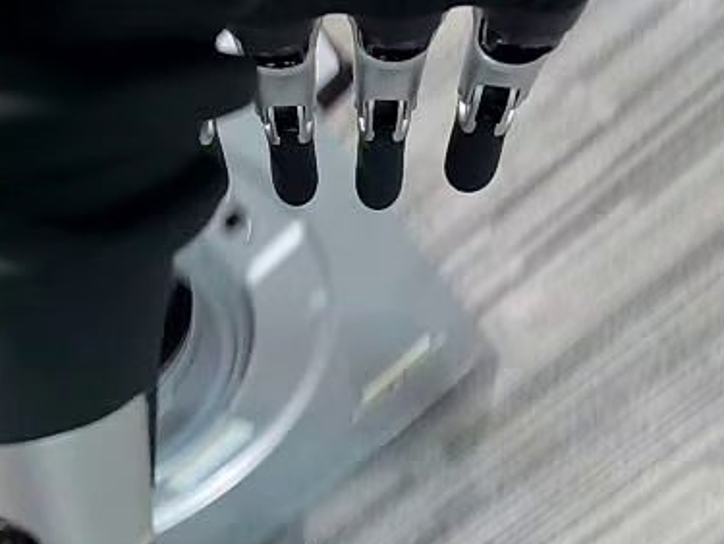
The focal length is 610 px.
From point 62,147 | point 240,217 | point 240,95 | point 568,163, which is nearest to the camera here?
point 62,147

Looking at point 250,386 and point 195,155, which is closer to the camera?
point 195,155

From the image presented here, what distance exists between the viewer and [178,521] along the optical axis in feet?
1.723

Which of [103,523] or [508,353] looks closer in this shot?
[103,523]

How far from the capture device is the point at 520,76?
0.487ft

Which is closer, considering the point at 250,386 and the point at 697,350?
the point at 250,386

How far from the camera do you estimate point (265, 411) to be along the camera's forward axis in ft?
1.646

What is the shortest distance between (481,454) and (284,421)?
26.9 centimetres

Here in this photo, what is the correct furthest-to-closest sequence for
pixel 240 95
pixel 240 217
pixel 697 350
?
1. pixel 697 350
2. pixel 240 217
3. pixel 240 95

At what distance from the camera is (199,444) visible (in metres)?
0.502

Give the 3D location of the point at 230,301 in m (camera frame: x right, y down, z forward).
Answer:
(-0.095, 0.022, 0.435)

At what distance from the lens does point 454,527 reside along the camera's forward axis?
2.130ft

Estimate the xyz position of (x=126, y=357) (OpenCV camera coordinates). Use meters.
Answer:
(-0.027, 0.010, 0.067)

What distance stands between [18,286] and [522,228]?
0.757m

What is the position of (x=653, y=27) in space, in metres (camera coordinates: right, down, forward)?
(0.356, -0.297, 0.817)

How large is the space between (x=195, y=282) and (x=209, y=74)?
0.366 metres

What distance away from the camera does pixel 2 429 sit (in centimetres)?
6.0

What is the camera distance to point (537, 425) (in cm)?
66.3

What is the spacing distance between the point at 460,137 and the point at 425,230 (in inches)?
25.97

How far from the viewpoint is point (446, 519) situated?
657mm

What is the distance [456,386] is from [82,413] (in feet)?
2.239

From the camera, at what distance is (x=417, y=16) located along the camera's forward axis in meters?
0.089

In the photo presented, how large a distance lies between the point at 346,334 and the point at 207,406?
0.131 metres
